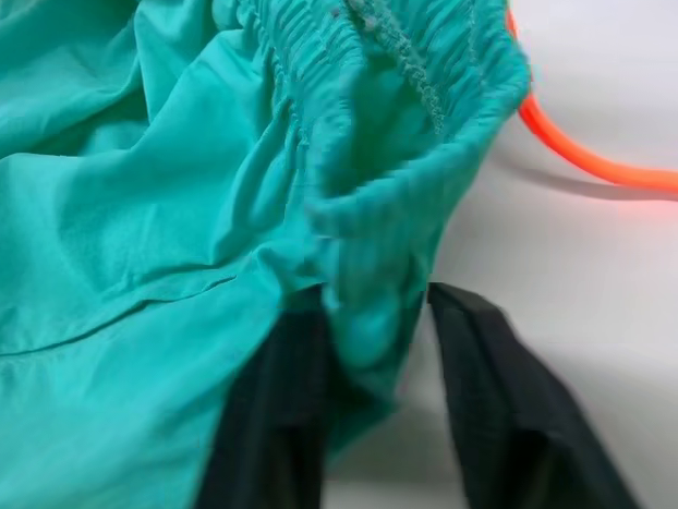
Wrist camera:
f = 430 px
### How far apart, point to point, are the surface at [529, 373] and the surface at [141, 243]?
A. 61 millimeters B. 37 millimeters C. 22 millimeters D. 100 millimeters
D

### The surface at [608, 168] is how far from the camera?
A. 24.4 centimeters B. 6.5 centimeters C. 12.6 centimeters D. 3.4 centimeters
C

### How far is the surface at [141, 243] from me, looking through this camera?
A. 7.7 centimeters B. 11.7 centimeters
B

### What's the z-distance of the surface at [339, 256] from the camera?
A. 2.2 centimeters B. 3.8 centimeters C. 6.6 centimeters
C

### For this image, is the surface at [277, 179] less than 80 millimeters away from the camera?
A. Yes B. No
B

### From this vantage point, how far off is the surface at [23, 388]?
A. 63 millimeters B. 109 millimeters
B

